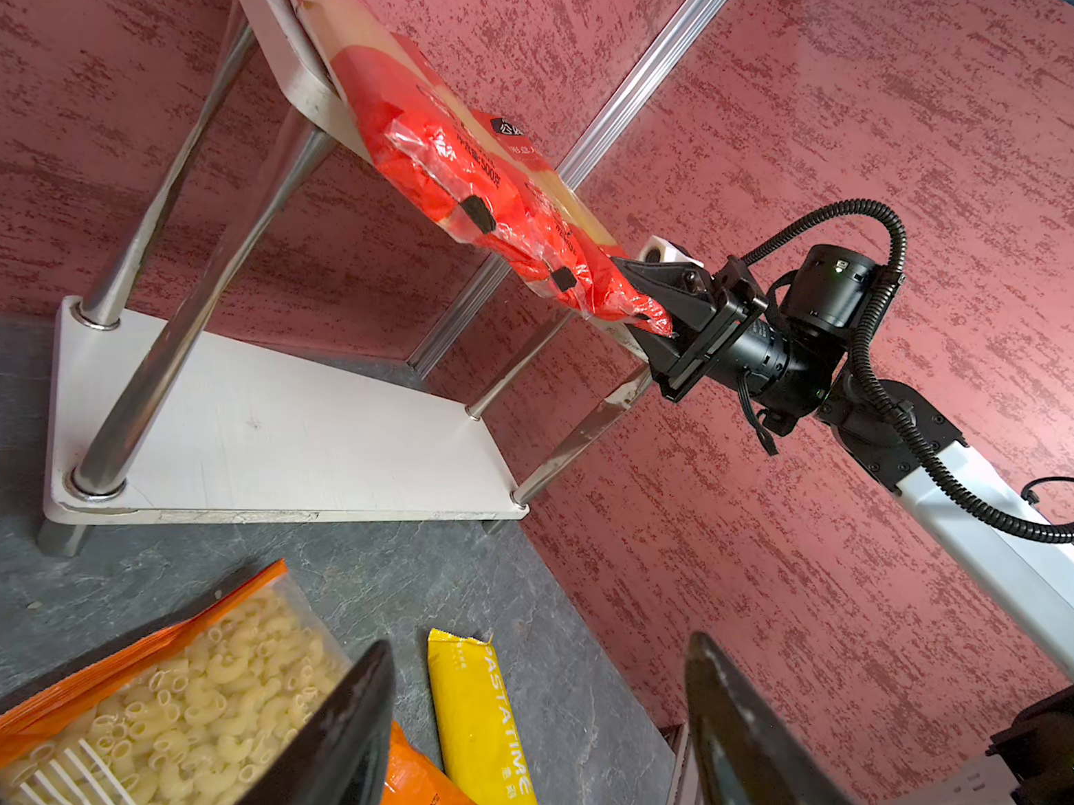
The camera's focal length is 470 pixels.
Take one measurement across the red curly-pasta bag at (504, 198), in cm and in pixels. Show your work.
Physical span ≈ 26.2 cm
Edges: (310, 36), (666, 334)
Apparent span = √((666 − 310)² + (334 − 36)²) = 464 px
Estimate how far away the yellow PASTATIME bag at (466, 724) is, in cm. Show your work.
Physical span ≈ 7.0 cm
Edges: (439, 732), (511, 713)
Apparent span = √((511 − 439)² + (732 − 713)²) = 74 px
Distance from the camera = focal length × physical span ÷ apparent span = 470 × 7.0 ÷ 74 = 44.5 cm
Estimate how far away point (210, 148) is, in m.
0.425
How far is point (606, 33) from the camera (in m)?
0.634
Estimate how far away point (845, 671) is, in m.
0.626
